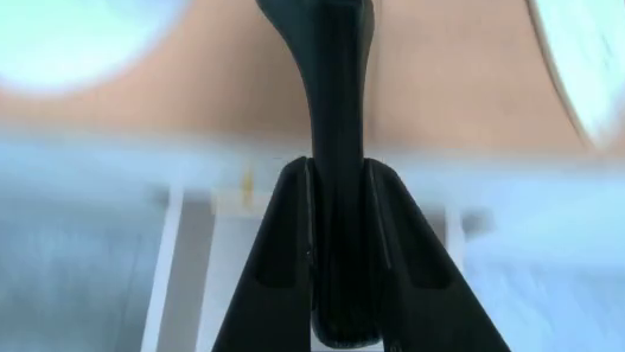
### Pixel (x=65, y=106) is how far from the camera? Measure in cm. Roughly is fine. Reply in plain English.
The distance from the camera to pixel (x=65, y=106) is 24 cm.

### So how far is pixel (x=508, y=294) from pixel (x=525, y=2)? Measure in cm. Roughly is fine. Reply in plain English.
Going straight from pixel (x=508, y=294) to pixel (x=525, y=2) covers 84 cm.

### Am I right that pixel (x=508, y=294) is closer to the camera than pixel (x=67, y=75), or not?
no

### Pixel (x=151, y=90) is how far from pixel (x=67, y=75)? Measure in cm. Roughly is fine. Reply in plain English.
distance from pixel (x=67, y=75) to pixel (x=151, y=90) is roughly 5 cm

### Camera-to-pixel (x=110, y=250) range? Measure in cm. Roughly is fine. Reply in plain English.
Relative to the camera, pixel (x=110, y=250) sits at a depth of 101 cm.

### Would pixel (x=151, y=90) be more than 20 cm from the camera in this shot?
yes

